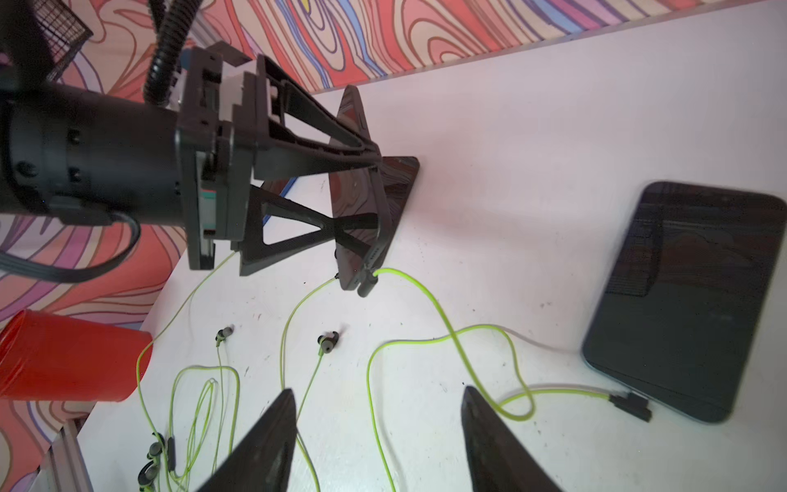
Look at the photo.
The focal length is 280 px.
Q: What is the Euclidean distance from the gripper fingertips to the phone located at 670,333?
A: ~20.9 cm
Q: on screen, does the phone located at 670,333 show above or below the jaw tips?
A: above
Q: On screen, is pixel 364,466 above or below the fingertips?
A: below
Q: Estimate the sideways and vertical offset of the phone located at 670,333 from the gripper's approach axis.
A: 19.0 cm to the right, 4.1 cm down
